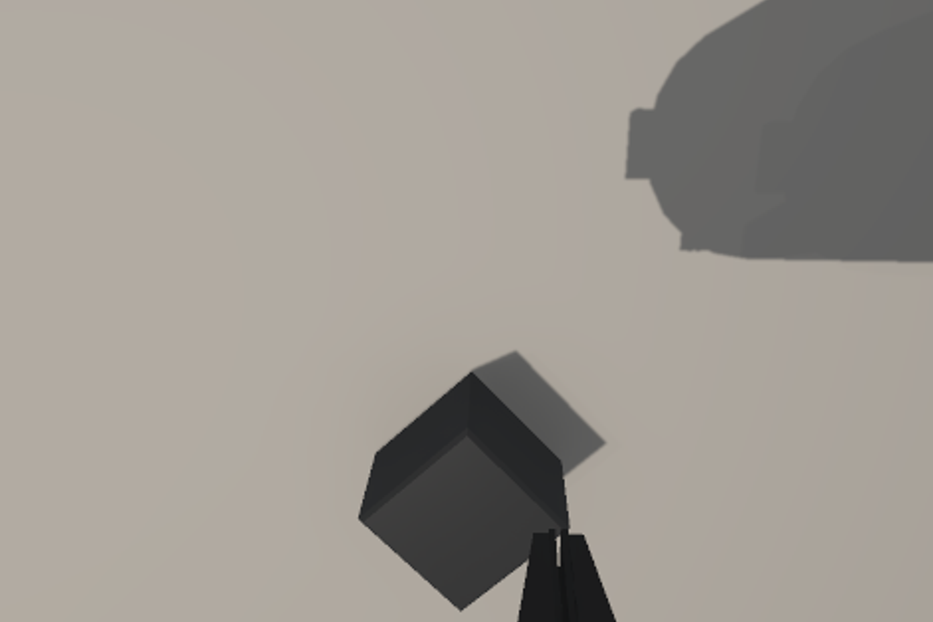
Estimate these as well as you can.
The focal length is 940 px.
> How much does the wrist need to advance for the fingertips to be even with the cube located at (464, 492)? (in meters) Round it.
About 0.09 meters.
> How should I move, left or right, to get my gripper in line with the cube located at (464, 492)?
Left.
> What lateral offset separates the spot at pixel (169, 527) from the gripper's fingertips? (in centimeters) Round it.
Left 12 centimeters.
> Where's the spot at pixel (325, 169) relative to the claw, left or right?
Left.
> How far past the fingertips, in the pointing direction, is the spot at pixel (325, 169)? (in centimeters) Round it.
About 13 centimeters.
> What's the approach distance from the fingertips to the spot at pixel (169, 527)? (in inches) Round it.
About 5 inches.
